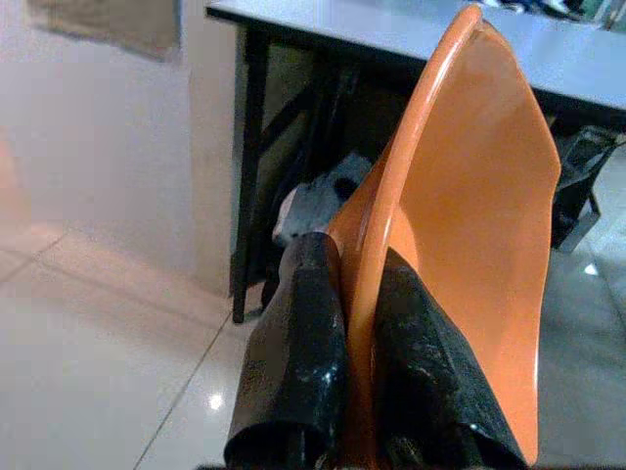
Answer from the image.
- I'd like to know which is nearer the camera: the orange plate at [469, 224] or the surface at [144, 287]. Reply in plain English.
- Of the two, the orange plate at [469, 224] and the surface at [144, 287], the one nearest the camera is the orange plate at [469, 224].
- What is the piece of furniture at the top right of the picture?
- It is a table with a light-coloured top and dark edges.
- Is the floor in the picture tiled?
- Yes, it is tiled.
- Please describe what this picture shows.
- Black gripper fingers hold an orange, plate-like object on its edge above a shiny tiled floor, with a table and a pale wall in the background.
